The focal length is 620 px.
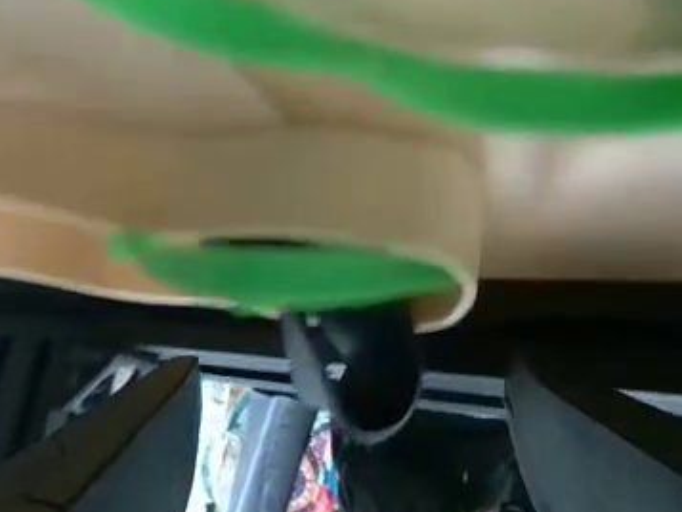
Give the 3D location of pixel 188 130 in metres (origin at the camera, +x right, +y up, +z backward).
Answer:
(-0.020, 0.017, -0.082)

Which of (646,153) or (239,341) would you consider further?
(239,341)

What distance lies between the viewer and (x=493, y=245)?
10.6 cm

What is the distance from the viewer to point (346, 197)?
0.079 metres

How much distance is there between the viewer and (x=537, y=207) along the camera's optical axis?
90 mm

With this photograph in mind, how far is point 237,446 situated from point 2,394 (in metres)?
2.913

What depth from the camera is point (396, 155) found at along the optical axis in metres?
0.078

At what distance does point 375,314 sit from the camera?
0.346 feet

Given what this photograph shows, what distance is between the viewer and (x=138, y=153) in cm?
8.5

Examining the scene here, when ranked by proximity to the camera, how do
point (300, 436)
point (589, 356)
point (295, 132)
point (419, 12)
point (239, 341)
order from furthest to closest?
point (300, 436)
point (239, 341)
point (589, 356)
point (295, 132)
point (419, 12)

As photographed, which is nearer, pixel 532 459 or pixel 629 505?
pixel 629 505

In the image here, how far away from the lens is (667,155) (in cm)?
7.3

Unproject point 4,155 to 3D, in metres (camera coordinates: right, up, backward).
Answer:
(-0.048, 0.014, -0.086)

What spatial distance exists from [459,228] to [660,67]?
3.0 cm

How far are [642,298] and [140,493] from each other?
8.9 cm

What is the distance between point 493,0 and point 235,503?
312.8cm

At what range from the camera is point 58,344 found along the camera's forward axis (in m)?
0.171
